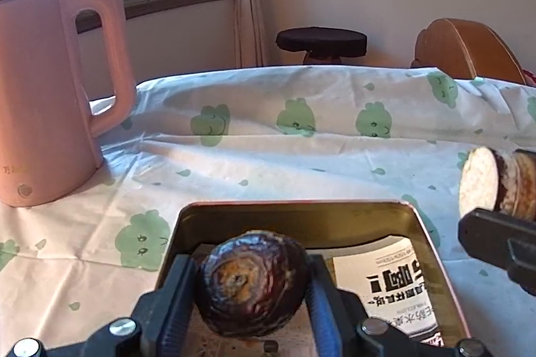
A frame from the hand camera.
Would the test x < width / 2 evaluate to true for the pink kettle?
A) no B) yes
B
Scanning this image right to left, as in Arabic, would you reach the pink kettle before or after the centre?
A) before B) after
B
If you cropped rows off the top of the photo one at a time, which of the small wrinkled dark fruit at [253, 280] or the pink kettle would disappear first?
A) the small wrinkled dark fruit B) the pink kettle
B
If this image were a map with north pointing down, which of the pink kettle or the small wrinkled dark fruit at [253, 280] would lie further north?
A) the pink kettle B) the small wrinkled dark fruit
B
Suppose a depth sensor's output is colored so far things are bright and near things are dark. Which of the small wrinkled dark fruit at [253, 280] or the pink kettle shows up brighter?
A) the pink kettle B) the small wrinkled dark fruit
A
